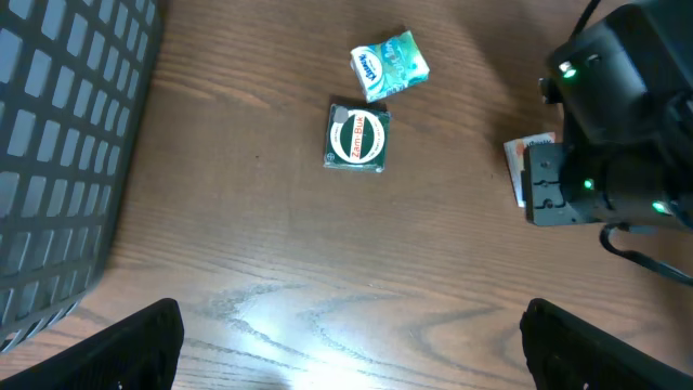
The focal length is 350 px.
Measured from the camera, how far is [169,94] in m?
0.369

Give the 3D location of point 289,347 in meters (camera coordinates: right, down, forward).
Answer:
(-0.062, 0.157, 0.364)

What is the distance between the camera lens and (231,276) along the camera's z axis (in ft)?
1.193

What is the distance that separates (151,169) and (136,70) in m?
0.098

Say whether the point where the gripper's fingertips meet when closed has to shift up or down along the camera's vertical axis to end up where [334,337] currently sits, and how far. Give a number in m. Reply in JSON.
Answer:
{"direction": "down", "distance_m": 0.115}

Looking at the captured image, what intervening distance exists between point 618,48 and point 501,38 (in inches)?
10.75

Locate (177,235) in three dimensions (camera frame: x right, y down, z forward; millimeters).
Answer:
(-178, 41, 361)

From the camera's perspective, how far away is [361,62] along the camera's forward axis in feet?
1.165

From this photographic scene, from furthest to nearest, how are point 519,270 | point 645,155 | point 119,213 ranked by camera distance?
point 519,270
point 119,213
point 645,155

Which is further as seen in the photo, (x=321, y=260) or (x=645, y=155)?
(x=321, y=260)

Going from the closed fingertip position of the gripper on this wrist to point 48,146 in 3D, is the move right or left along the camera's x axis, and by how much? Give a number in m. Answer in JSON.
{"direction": "left", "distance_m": 0.193}

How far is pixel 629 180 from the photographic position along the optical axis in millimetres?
197

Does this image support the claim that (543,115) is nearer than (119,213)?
No

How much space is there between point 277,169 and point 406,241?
0.520ft

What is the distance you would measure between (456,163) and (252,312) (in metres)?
0.272

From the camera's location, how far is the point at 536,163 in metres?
0.270

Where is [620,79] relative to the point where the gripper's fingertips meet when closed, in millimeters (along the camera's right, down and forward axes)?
(134, -91, 75)

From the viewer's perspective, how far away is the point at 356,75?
390mm

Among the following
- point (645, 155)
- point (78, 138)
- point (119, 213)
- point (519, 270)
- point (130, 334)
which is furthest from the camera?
point (519, 270)

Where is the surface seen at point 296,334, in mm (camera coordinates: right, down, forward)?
(-55, 144, 366)

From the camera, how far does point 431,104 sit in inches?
15.57

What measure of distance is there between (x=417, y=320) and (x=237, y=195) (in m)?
0.233

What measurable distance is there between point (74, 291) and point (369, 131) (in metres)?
0.303

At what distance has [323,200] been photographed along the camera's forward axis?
37.7 cm

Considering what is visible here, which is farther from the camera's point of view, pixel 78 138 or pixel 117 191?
pixel 117 191

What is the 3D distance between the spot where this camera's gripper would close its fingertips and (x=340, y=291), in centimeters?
28.6

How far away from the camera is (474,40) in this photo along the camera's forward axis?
40.6 centimetres
